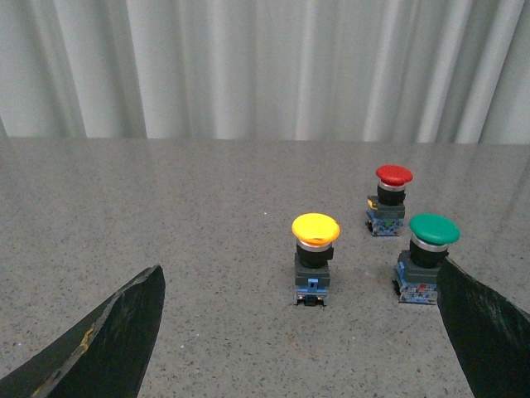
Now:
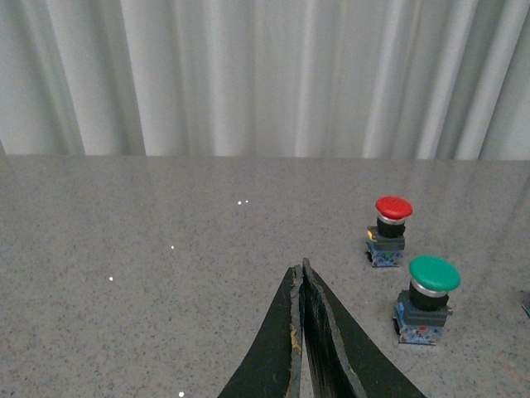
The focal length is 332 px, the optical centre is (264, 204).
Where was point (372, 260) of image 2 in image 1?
[372, 230]
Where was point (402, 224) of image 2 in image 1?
[402, 191]
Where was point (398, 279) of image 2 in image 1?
[398, 247]
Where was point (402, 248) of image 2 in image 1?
[402, 216]
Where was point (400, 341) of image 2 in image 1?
[400, 300]
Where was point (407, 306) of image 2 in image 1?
[407, 264]
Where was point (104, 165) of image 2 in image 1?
[106, 146]
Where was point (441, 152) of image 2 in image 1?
[441, 136]
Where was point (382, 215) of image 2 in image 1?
[382, 182]
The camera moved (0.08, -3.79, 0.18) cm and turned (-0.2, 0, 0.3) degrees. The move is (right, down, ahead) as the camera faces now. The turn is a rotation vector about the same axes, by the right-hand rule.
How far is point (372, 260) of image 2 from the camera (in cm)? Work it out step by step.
Same point in image 1: (372, 230)
Lens distortion: small
Without the rotation = (372, 230) rotated by (0.2, 0, -0.3) degrees = (372, 228)
Parallax in y = 228 − 260 = -32 px
Pixels from centre = 228 − 204 = 24 px
Depth = (focal length × move down − pixels from centre × move ahead) ÷ parallax = (332 × (-3.79) − 24 × 0.18) ÷ (-32) = (-1258.28 − 4.32) ÷ (-32) = -1262.6 ÷ (-32) = 39.5 cm
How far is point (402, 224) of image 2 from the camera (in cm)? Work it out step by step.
Same point in image 1: (402, 191)
Lens distortion: small
Without the rotation = (402, 191) rotated by (0.2, 0, -0.3) degrees = (402, 189)
Parallax in y = 189 − 224 = -35 px
Pixels from centre = 189 − 204 = -15 px
Depth = (focal length × move down − pixels from centre × move ahead) ÷ parallax = (332 × (-3.79) − (-15) × 0.18) ÷ (-35) = (-1258.28 − (-2.7)) ÷ (-35) = -1255.58 ÷ (-35) = 35.9 cm
